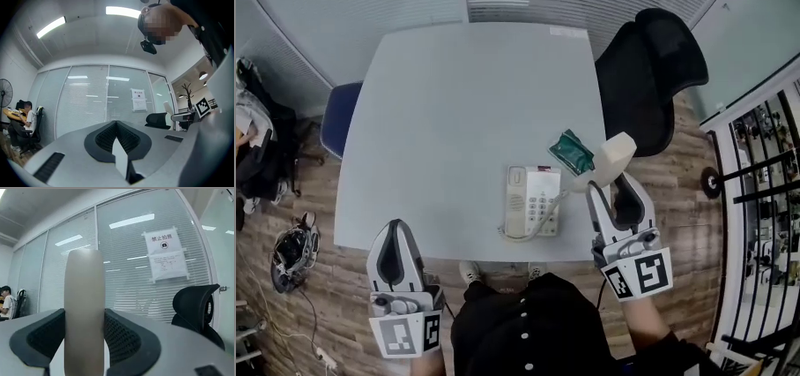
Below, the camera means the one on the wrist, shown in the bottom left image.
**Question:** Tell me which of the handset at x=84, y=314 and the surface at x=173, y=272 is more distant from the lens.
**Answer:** The surface at x=173, y=272 is further away.

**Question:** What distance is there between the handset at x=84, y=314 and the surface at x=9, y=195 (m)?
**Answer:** My estimate is 3.494 m.

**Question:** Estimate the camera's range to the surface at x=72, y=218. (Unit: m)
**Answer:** That's 1.169 m.

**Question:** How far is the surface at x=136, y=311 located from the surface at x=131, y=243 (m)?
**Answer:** 0.638 m

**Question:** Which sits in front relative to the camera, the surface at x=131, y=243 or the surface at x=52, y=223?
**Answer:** The nearer one is the surface at x=131, y=243.

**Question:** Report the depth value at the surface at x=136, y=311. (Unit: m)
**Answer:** About 0.885 m.

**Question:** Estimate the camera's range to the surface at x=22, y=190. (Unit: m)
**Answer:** 0.871 m.

